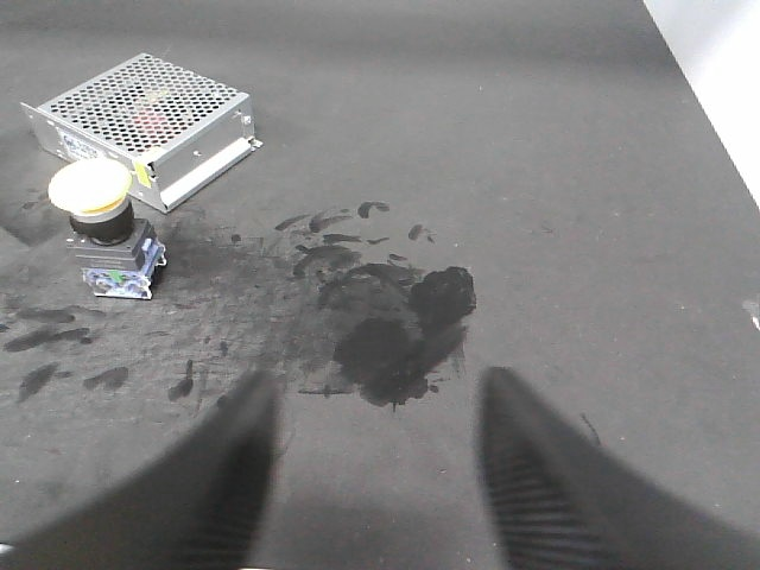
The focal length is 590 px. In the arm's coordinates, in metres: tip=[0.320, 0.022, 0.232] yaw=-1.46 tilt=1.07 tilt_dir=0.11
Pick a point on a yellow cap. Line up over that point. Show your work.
Yellow cap: pixel (88, 187)
Where the gripper would land: below the image
Offset right in the image ≈ -0.143 m
Offset up in the image ≈ 0.165 m
Image right, in the arm's axes = (cos(yaw), sin(yaw)) = (cos(-1.46), sin(-1.46)) = (0.111, -0.994)
Image up, in the arm's axes = (-sin(yaw), cos(yaw)) = (0.994, 0.111)
Move = offset right × image right + offset up × image up = -0.143 × (0.111, -0.994) + 0.165 × (0.994, 0.111) = (0.148, 0.160) m
New position = tip + move = (0.320, 0.022) + (0.148, 0.160) = (0.468, 0.182) m
Length of the move = √(0.148² + 0.160²) = 0.218 m
Already lined up (within 0.02 m)? 0.218 ≥ 0.02, so no
